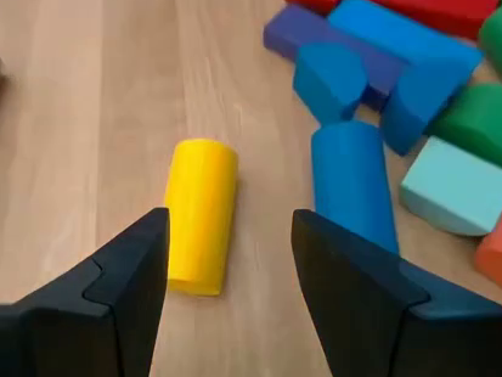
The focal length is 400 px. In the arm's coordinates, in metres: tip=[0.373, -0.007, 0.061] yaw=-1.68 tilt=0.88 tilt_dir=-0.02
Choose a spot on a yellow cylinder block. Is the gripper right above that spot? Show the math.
Yellow cylinder block: at (201, 230)
Going straight down, the gripper lands at: (238, 287)
Error right in the picture ≈ -0.014 m
Error up in the picture ≈ 0.019 m
Picture right, in the arm's axes = (cos(yaw), sin(yaw)) = (cos(-1.68), sin(-1.68)) = (-0.109, -0.994)
Picture up, in the arm's axes = (-sin(yaw), cos(yaw)) = (0.994, -0.109)
Move = error right × picture right + error up × picture up = -0.014 × (-0.109, -0.994) + 0.019 × (0.994, -0.109) = (0.020, 0.012) m
Target = tip + move = (0.373, -0.007) + (0.020, 0.012) = (0.393, 0.005) m
Length of the move = √(0.020² + 0.012²) = 0.023 m
Lined up (within 0.02 m)? 0.023 ≥ 0.02, so no
